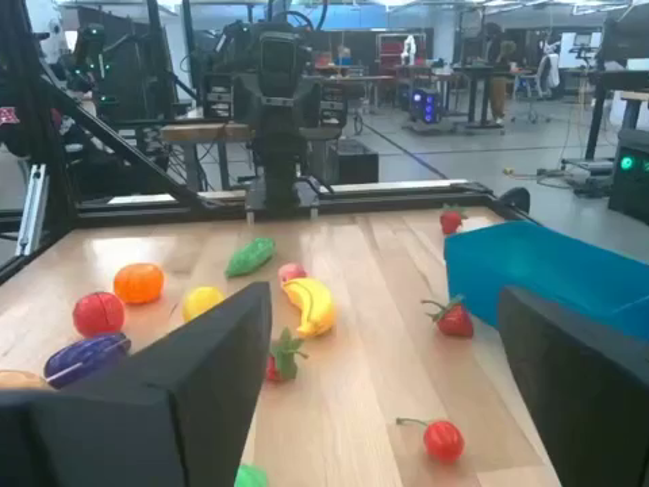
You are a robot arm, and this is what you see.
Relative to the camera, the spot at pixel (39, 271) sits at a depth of 0.592 m.
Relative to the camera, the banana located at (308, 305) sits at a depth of 0.435 m.
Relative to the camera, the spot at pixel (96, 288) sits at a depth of 0.539 m.
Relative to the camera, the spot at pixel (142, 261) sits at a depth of 0.612 m.
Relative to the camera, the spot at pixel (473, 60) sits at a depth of 4.546 m.
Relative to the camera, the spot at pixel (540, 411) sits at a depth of 0.087 m.
